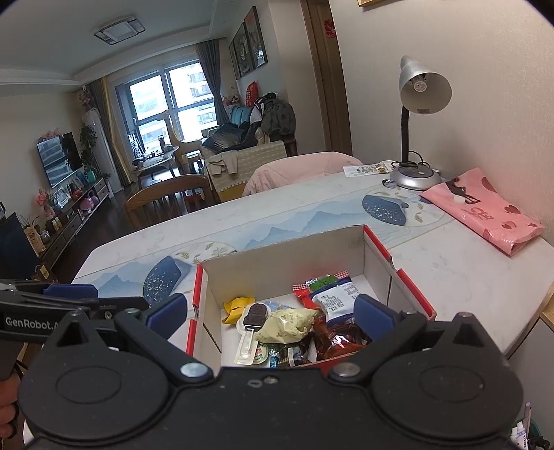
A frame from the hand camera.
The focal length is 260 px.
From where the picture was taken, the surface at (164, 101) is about 4.20 m away.
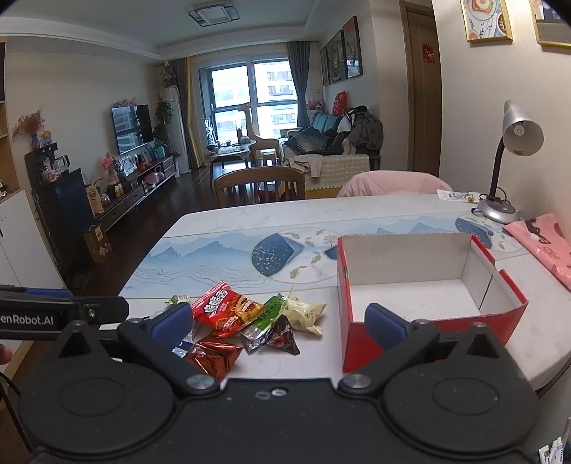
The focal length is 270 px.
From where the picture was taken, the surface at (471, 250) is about 0.42 m away.
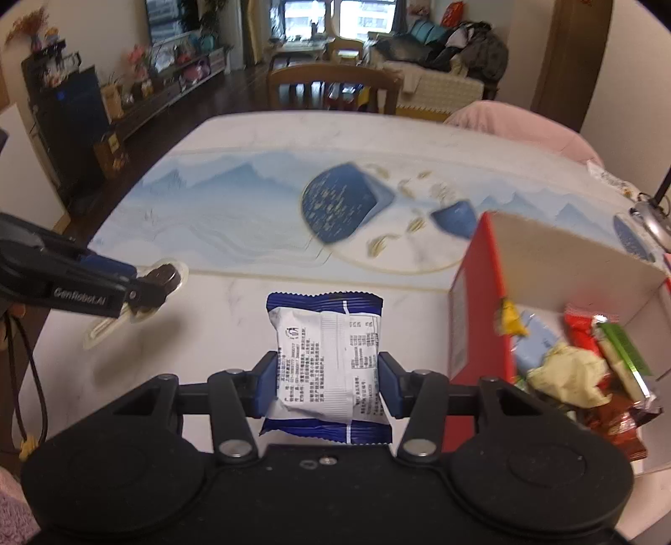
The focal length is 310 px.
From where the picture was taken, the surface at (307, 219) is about 0.39 m away.
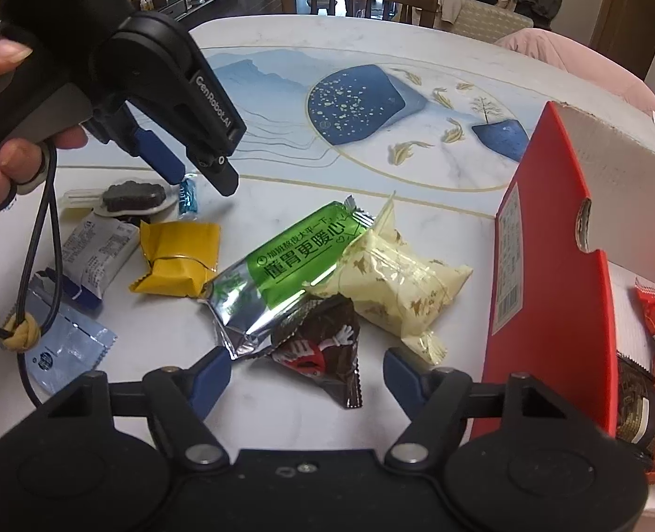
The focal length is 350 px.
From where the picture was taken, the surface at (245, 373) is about 0.18 m away.
